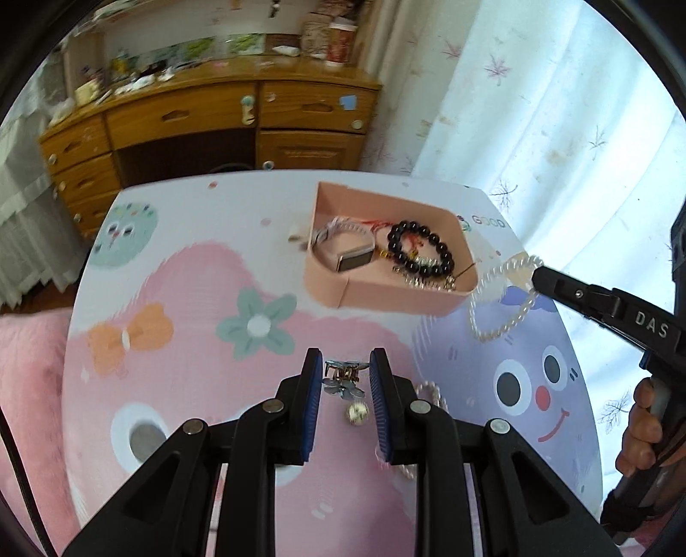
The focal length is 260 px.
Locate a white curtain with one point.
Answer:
(558, 107)

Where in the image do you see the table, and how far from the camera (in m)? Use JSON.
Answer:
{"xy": [193, 300], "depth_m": 0.226}

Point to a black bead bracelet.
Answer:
(422, 253)

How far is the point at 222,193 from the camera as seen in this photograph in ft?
1.02

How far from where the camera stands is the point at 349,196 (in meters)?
0.29

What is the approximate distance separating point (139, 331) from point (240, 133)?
76.7 centimetres

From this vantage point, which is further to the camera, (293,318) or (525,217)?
(525,217)

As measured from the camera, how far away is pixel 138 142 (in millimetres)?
525

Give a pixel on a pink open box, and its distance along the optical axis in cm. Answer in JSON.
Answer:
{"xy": [446, 217], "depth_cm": 30.5}

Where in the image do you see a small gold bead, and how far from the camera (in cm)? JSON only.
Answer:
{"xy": [357, 414], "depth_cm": 20.1}

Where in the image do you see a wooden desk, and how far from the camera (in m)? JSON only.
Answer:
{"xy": [206, 120], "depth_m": 0.560}

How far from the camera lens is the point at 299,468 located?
170 millimetres

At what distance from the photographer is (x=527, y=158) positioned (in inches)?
12.89

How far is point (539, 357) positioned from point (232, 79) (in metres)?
0.86

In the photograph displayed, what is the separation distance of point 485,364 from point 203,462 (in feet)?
0.91

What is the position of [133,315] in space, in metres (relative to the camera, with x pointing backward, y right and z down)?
(-0.202, -0.207, 0.024)

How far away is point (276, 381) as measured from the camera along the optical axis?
8.08 inches

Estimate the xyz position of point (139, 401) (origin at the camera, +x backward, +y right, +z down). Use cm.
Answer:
(-16.4, -17.5, 9.6)

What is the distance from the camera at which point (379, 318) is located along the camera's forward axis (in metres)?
0.26

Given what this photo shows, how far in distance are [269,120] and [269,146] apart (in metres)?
0.09

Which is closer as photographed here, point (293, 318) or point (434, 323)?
point (293, 318)

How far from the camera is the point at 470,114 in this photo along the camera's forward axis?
376 mm

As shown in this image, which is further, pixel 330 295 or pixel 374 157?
pixel 374 157
